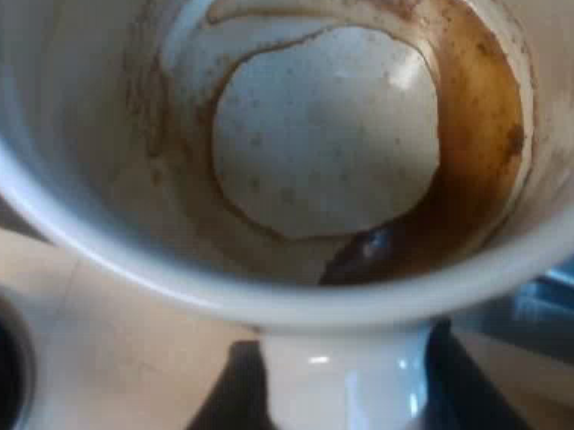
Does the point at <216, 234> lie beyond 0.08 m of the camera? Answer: yes
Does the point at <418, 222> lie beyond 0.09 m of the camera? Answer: yes
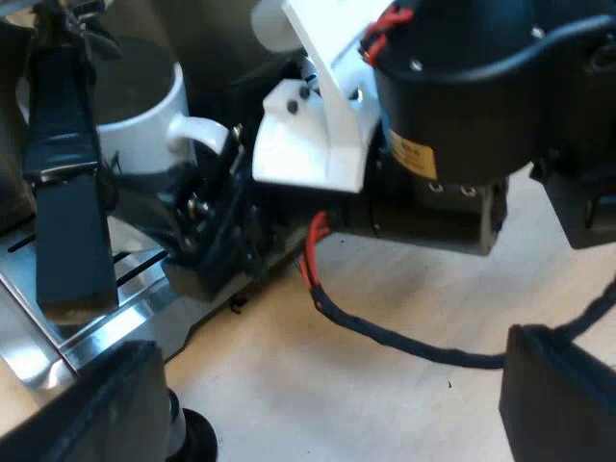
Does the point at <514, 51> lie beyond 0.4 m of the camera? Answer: no
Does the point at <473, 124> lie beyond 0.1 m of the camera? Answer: yes
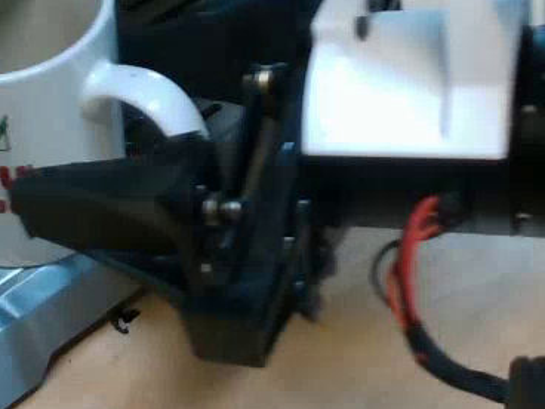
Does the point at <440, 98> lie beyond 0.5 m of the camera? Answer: no
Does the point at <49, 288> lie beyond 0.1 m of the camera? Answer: yes
